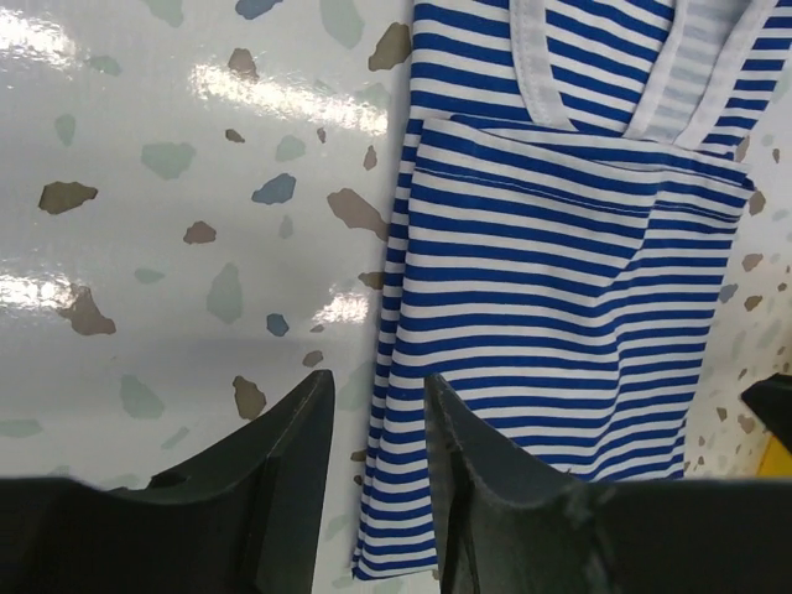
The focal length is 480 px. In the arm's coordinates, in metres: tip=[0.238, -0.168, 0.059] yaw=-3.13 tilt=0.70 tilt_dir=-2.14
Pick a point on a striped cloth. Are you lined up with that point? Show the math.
Striped cloth: at (557, 262)
Spot straight below the gripper: (329, 332)
Error right in the picture ≈ 0.099 m
Error up in the picture ≈ 0.023 m
Picture right, in the arm's axes = (cos(yaw), sin(yaw)) = (cos(-3.13), sin(-3.13)) = (-1.000, -0.012)
Picture up, in the arm's axes = (-sin(yaw), cos(yaw)) = (0.012, -1.000)
Move = error right × picture right + error up × picture up = 0.099 × (-1.000, -0.012) + 0.023 × (0.012, -1.000) = (-0.099, -0.024) m
New position = tip + move = (0.238, -0.168) + (-0.099, -0.024) = (0.139, -0.192) m
Distance to move = √((-0.099)² + (-0.024)²) = 0.102 m
Lined up (within 0.02 m)? 0.102 ≥ 0.02, so no
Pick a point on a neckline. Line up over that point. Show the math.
Neckline: at (537, 86)
Spot straight below the gripper: (329, 332)
Error right in the picture ≈ 0.088 m
Error up in the picture ≈ 0.096 m
Picture right, in the arm's axes = (cos(yaw), sin(yaw)) = (cos(-3.13), sin(-3.13)) = (-1.000, -0.012)
Picture up, in the arm's axes = (-sin(yaw), cos(yaw)) = (0.012, -1.000)
Move = error right × picture right + error up × picture up = 0.088 × (-1.000, -0.012) + 0.096 × (0.012, -1.000) = (-0.087, -0.097) m
New position = tip + move = (0.238, -0.168) + (-0.087, -0.097) = (0.151, -0.265) m
Distance to move = √((-0.087)² + (-0.097)²) = 0.130 m
Lined up to begin with (within 0.02 m)? 0.130 ≥ 0.02, so no
